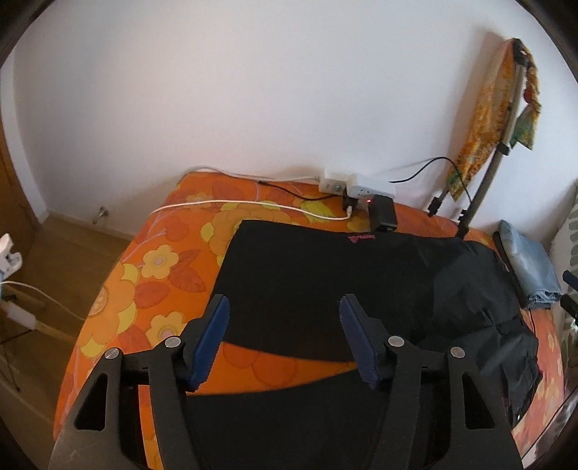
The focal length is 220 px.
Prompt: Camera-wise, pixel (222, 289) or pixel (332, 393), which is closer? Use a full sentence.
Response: Between pixel (222, 289) and pixel (332, 393), the lens is nearest to pixel (332, 393).

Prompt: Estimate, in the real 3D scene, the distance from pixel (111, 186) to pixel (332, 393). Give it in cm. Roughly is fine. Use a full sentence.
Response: The vector from pixel (111, 186) to pixel (332, 393) has a length of 83 centimeters.

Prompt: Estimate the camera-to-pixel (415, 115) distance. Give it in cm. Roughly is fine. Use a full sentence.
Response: Pixel (415, 115) has a depth from the camera of 32 centimeters.

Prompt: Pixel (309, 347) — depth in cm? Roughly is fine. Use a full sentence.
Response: Looking through the camera, pixel (309, 347) is about 24 centimeters away.

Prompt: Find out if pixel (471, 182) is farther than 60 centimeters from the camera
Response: No

